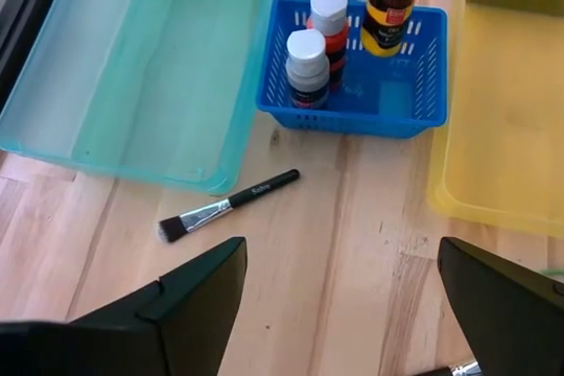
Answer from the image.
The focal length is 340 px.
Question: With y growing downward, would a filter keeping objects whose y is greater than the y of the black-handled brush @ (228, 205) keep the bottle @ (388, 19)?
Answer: No.

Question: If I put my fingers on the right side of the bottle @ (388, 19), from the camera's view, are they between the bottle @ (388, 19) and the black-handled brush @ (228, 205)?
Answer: No.

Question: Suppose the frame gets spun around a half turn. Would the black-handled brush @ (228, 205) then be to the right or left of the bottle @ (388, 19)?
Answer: Right.

